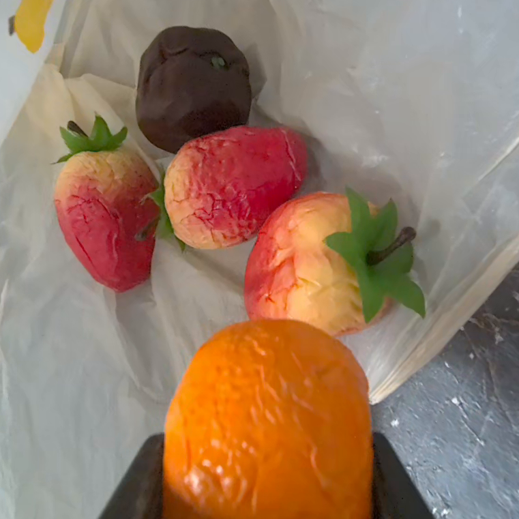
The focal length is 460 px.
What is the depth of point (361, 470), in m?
0.074
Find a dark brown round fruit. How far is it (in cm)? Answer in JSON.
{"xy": [194, 75], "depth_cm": 22.4}
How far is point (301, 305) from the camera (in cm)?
17.3
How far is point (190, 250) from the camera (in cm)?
25.7
